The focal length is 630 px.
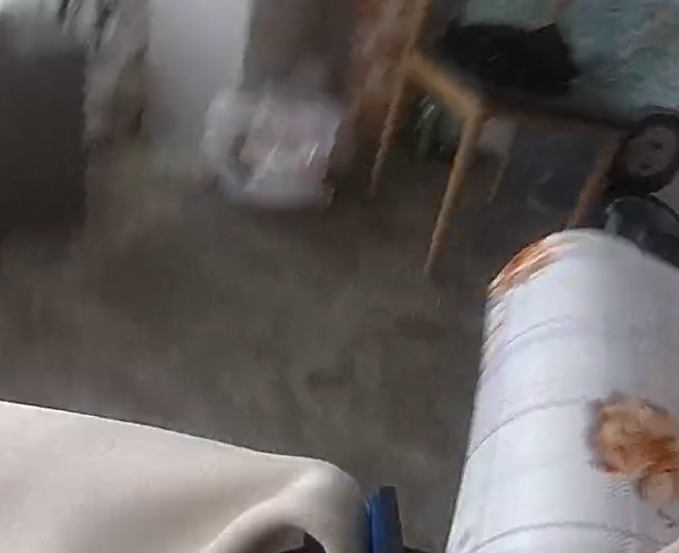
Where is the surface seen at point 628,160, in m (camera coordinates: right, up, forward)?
(0.774, 0.332, 1.570)

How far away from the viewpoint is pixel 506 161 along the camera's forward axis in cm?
169.5

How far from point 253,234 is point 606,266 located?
3.058 feet

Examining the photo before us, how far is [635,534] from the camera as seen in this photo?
0.896 feet

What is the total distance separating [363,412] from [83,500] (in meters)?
0.89

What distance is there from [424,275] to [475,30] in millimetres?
538

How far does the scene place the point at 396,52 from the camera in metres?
1.58

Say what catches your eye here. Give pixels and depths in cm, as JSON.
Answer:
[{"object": "light wooden chair", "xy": [453, 79], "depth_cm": 118.0}]

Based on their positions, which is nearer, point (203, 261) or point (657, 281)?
point (657, 281)

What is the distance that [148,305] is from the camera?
42.76 inches

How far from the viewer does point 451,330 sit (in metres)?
1.20

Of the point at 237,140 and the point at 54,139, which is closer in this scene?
the point at 54,139

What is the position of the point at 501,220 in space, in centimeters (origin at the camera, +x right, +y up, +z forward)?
(42.2, 15.1, 161.8)

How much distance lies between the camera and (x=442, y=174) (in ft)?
5.84

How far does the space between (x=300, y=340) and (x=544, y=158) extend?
0.98m

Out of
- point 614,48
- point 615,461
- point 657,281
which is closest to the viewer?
point 615,461

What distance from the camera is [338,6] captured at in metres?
1.71

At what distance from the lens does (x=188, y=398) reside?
93.5cm
